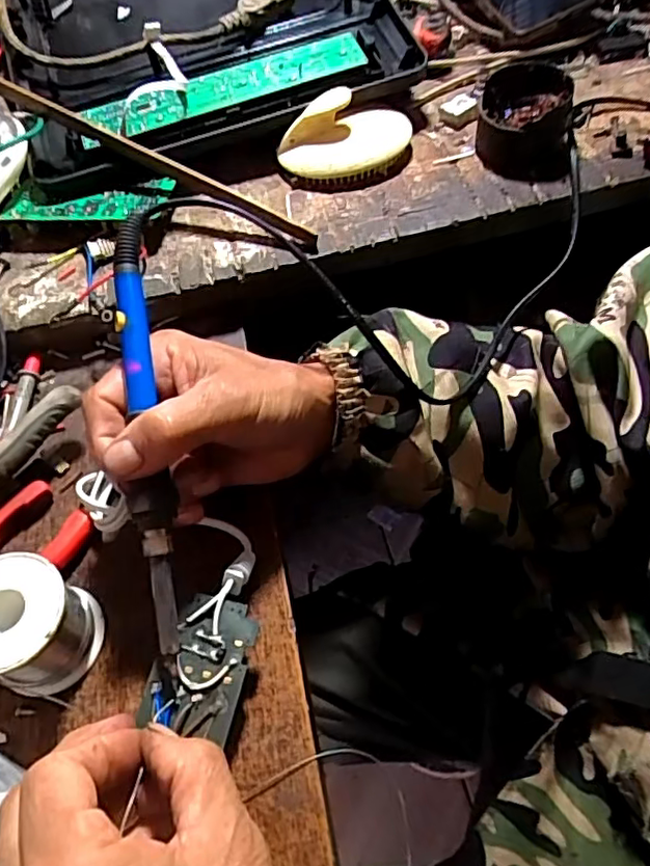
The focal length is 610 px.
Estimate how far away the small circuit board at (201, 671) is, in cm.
27.0
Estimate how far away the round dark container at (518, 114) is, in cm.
41.2
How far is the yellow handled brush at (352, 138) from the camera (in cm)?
41.9
